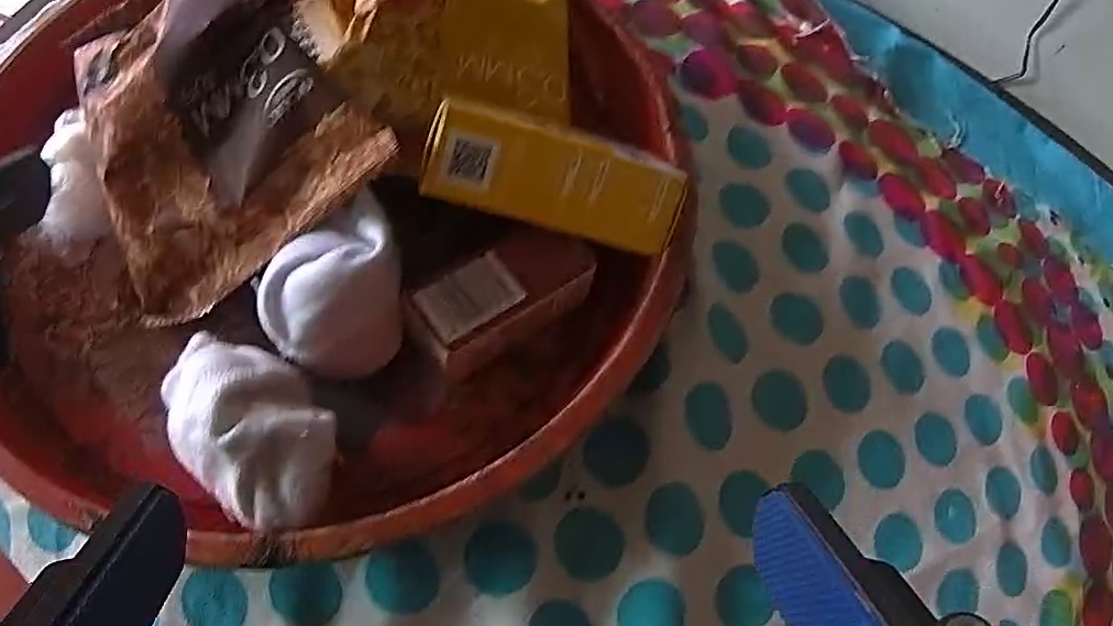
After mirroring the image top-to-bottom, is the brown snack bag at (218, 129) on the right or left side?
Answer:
left
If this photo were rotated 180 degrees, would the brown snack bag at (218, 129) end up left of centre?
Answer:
no
